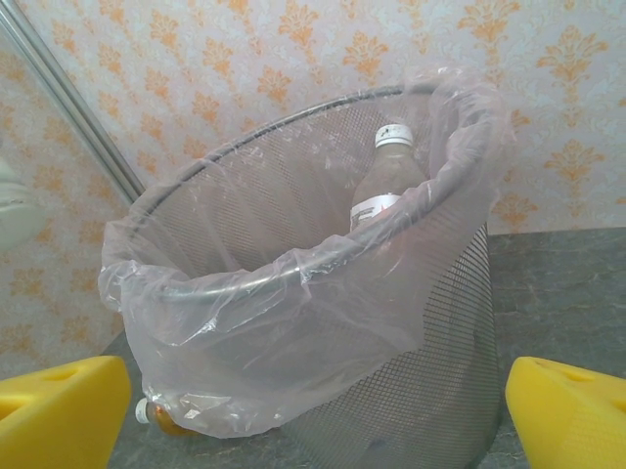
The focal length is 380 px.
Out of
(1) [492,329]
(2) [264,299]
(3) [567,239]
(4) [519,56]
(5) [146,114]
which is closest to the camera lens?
(2) [264,299]

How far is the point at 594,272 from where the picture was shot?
43.2 cm

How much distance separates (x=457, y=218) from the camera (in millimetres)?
184

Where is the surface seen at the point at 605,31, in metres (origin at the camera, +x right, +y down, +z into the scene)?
(0.282, -0.195, 0.370)

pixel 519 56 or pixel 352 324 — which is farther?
pixel 519 56

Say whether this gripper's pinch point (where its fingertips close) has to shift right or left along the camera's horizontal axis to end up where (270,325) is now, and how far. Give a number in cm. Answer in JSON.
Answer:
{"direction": "left", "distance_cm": 2.0}

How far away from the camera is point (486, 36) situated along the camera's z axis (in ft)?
1.347

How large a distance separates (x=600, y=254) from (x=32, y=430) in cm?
54.4

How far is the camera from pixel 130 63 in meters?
0.627

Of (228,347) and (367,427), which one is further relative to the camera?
(367,427)

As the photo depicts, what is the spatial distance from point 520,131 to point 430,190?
0.362m

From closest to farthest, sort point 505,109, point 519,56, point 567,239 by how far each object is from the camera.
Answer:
point 505,109
point 519,56
point 567,239

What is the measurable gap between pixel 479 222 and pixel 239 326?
138 millimetres

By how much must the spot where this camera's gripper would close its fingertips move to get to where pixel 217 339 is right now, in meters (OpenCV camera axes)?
(-0.041, 0.009, 0.062)

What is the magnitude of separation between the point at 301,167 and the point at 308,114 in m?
0.053

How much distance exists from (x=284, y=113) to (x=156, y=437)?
0.471m

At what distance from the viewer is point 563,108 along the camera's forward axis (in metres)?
0.423

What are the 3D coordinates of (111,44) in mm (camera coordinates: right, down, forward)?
(-337, -306, 619)

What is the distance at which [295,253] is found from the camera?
0.534ft

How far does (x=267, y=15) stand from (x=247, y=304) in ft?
1.501

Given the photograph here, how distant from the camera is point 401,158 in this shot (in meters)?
0.318

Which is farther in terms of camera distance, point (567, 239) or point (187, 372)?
point (567, 239)

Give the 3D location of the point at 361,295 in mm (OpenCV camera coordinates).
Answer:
(19, 28, 164)

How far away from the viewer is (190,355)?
15.6 cm

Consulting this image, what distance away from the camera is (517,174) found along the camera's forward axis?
1.596 feet

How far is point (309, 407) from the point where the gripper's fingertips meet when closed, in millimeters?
108

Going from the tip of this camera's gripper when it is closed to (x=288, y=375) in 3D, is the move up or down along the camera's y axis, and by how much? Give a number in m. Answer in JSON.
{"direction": "down", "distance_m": 0.030}
